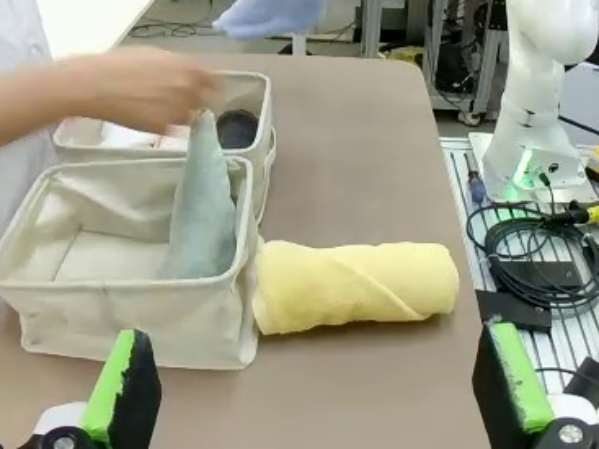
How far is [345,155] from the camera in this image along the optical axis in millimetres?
949

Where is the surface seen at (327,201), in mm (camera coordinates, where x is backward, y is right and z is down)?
(-861, 40, -33)

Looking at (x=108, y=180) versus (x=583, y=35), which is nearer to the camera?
(x=108, y=180)

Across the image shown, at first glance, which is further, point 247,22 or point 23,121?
point 247,22

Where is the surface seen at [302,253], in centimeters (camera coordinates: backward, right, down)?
(-66.4, 0.4, 3.3)

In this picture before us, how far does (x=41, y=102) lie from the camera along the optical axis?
0.50 m

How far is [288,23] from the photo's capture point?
0.92 meters

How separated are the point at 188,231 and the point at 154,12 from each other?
12.135 ft

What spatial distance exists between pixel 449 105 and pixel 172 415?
7.740ft

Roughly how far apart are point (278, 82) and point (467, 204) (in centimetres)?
43.7

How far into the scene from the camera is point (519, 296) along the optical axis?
0.90 m

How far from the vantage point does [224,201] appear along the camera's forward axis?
0.66m

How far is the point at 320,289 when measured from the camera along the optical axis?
639mm

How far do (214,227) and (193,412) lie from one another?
0.20 metres

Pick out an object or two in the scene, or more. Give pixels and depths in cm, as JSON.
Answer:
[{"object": "yellow towel", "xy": [356, 284], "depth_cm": 64.0}, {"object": "dark grey roll", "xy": [235, 126], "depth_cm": 86.7}]

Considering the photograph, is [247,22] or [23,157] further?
[247,22]

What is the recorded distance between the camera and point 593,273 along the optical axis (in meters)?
0.93

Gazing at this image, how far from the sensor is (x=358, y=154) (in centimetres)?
95.5
